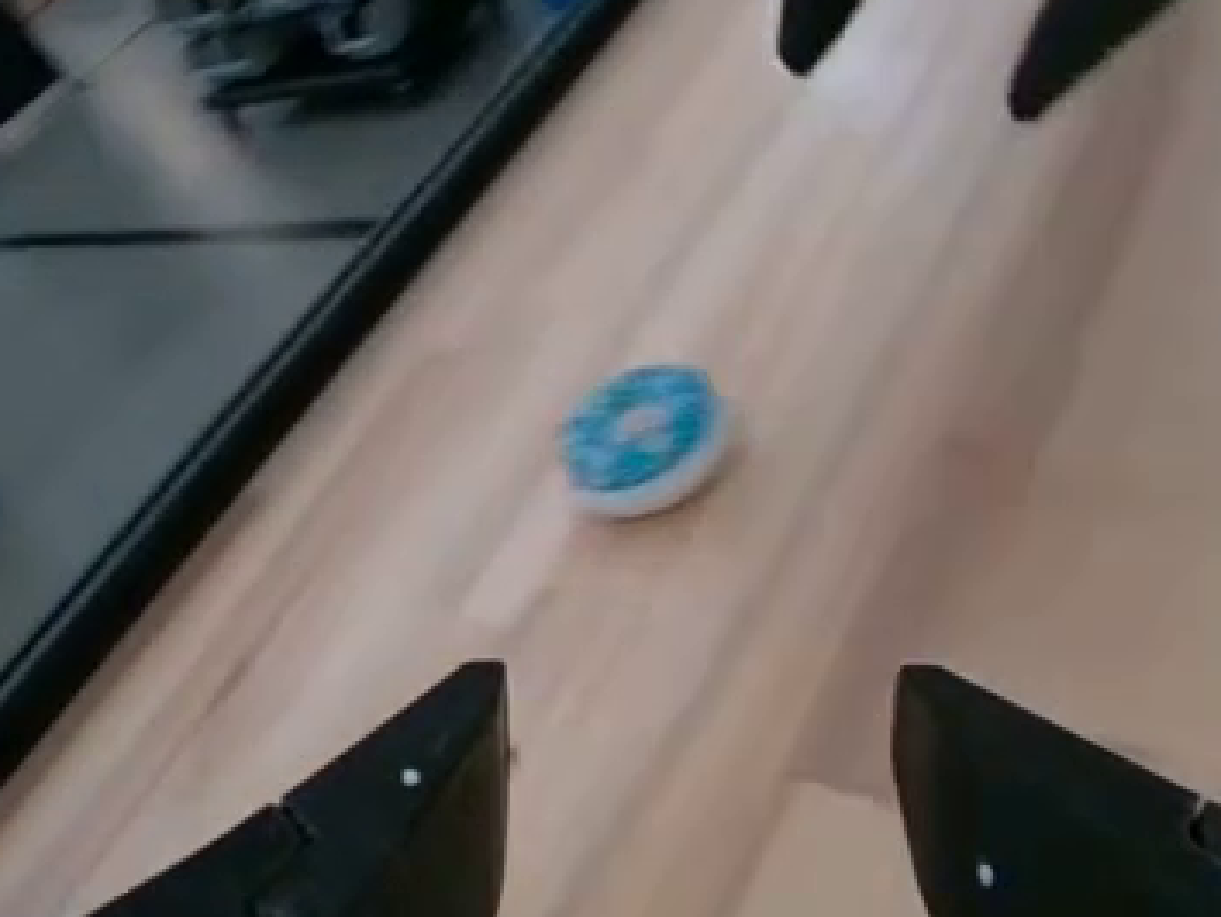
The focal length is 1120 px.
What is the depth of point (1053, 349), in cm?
28.4
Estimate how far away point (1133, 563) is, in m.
0.235
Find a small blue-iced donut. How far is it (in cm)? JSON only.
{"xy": [646, 429], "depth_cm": 30.5}
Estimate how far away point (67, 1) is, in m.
4.568
